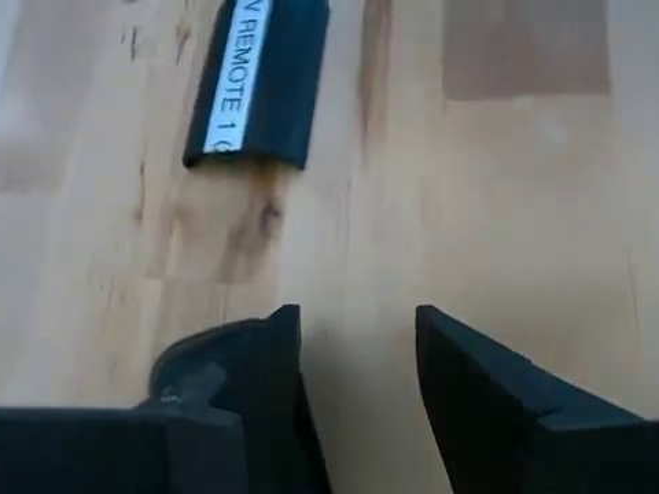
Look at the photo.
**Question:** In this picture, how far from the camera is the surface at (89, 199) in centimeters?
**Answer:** 16.0

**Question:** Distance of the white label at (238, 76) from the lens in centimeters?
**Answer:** 14.5

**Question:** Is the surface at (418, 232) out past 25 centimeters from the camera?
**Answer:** No

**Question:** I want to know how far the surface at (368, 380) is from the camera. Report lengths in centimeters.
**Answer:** 11.5

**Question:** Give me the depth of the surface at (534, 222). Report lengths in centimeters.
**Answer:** 11.6

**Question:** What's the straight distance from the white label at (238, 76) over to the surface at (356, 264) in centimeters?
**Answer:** 7.4

